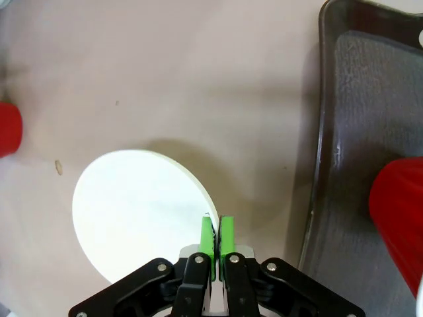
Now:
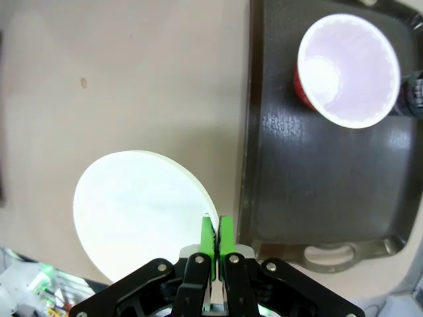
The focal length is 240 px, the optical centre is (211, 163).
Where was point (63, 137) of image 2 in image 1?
[44, 229]
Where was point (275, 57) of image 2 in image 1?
[349, 154]
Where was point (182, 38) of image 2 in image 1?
[198, 114]
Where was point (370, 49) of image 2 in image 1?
out of view
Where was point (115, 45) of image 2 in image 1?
[95, 117]
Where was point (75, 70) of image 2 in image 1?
[47, 146]
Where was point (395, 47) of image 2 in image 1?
out of view
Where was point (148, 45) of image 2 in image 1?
[144, 122]
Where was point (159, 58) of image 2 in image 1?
[162, 146]
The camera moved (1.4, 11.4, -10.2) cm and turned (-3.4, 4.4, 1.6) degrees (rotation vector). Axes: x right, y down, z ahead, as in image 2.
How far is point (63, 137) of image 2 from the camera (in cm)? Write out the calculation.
Match in image 1: (44, 229)
Lens distortion: too large to triangulate
Depth by eye ≈ 32.5 cm
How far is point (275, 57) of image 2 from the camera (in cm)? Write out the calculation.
Match in image 1: (349, 154)
Lens distortion: too large to triangulate
Depth by eye ≈ 27.3 cm
